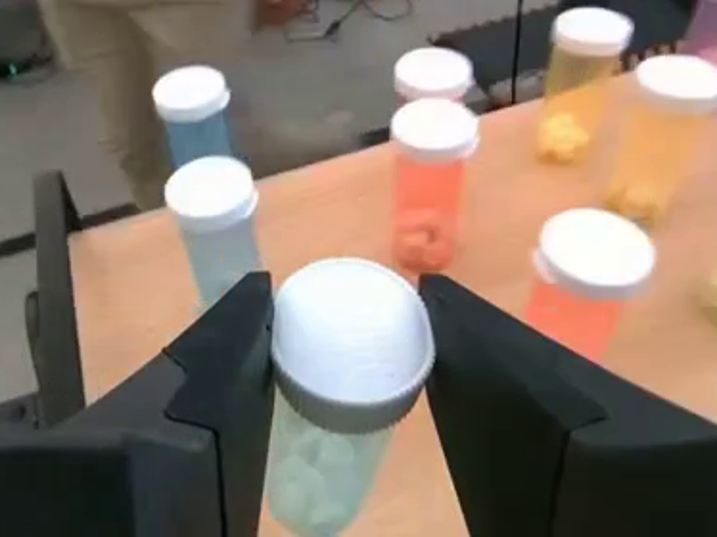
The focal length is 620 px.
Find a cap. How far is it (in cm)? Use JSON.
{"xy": [351, 326], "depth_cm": 8.8}
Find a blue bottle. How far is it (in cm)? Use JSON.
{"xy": [190, 89], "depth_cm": 22.5}
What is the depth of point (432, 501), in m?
0.167
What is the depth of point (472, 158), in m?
0.277
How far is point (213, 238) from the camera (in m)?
0.184
